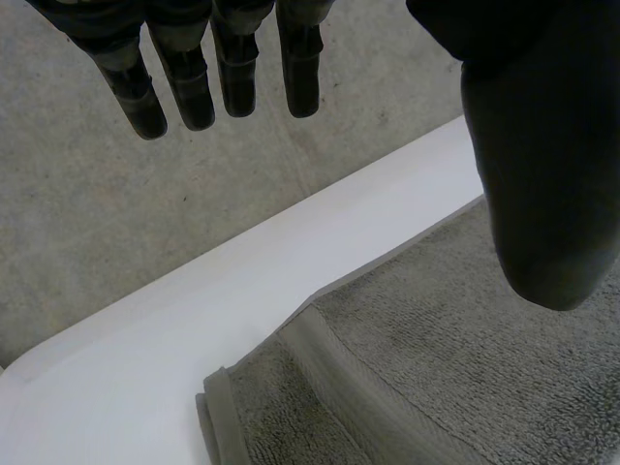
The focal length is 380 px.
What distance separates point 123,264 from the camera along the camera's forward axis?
2.054 ft

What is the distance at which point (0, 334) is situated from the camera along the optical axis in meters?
0.574

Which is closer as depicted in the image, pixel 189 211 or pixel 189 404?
pixel 189 404

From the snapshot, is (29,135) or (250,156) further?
(250,156)

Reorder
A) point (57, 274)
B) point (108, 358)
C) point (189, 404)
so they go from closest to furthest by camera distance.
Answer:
point (189, 404) < point (108, 358) < point (57, 274)

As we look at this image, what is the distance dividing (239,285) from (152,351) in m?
0.137

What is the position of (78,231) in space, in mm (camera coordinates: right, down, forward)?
(-363, -7, 591)

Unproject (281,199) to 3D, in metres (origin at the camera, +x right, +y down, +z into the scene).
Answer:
(-0.055, -0.069, 0.717)

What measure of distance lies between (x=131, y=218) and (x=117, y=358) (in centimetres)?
24.7

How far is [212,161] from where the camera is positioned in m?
0.654

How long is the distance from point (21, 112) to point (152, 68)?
193 mm

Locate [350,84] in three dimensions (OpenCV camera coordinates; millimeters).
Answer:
(76, -292, 732)

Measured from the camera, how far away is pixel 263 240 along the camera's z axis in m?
0.630

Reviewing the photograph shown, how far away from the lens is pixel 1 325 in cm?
57.2

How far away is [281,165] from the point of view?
0.705 meters

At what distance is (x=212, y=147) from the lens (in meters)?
0.650

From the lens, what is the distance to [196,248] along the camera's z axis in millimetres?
668

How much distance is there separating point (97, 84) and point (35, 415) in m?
0.449

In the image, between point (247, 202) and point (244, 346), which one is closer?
point (244, 346)

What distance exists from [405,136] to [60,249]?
67.0cm

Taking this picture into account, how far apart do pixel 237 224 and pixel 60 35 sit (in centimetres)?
38.0

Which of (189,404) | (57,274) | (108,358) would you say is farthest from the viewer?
(57,274)

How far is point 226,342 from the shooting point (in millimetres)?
431
